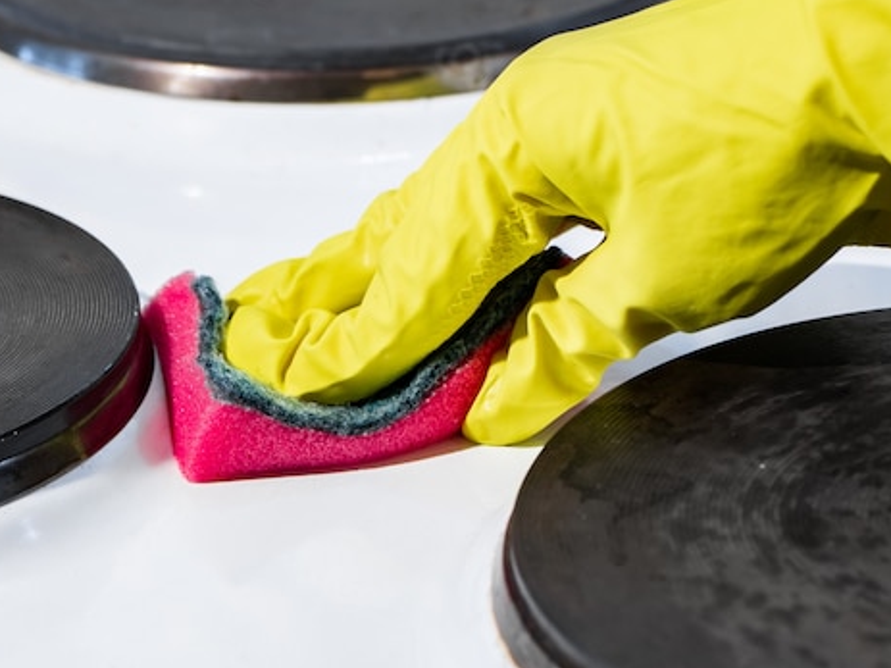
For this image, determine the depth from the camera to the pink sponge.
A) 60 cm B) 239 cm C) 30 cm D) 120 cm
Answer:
A)
